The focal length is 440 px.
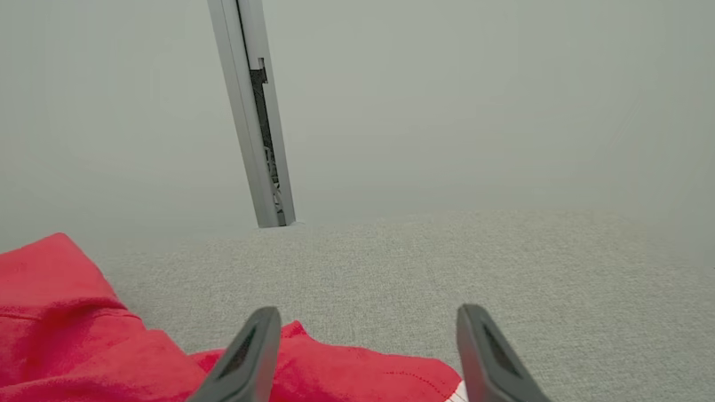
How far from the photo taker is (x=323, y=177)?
77.1 centimetres

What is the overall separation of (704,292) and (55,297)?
421 mm

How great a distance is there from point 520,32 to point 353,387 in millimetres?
672

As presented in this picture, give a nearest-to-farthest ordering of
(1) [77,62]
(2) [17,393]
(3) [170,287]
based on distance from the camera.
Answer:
(2) [17,393], (3) [170,287], (1) [77,62]

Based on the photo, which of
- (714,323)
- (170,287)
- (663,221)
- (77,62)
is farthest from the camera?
(663,221)

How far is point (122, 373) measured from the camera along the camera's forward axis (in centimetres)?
18.9

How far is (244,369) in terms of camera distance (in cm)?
8.5

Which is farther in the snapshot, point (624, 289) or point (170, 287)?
point (170, 287)

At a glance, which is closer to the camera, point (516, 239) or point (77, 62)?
point (516, 239)

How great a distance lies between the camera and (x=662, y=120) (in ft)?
2.524

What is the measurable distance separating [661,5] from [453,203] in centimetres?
43.0

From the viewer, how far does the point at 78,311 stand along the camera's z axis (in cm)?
23.5

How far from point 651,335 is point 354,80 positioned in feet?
1.865

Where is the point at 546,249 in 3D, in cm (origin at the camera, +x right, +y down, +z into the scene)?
(15.9, 4.1, 36.4)

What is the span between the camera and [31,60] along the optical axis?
2.230 ft

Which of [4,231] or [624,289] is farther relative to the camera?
[4,231]

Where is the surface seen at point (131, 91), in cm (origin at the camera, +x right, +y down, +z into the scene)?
(-34.3, -16.3, 70.3)

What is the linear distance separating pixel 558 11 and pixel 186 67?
1.853ft

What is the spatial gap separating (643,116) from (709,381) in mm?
661

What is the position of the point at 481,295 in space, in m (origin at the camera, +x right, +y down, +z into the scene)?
(0.090, 0.067, 0.307)

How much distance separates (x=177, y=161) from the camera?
73.8 cm

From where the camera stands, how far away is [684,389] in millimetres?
218

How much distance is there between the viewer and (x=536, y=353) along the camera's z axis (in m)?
0.248
